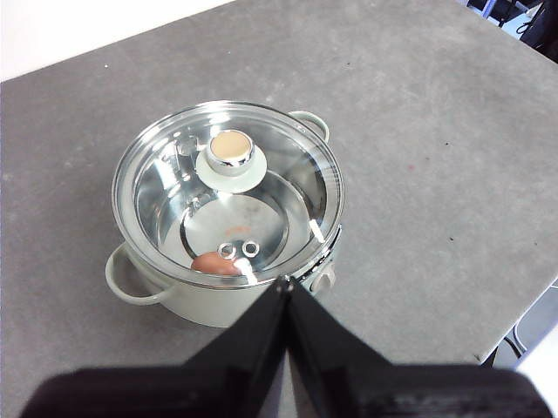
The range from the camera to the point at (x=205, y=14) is 81.8 cm.
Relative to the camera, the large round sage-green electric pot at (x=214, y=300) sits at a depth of 37.8 cm.
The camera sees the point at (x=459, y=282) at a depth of 53.0 cm.
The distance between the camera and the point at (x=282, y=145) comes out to 49.1 cm.
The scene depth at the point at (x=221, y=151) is 37.1 cm.
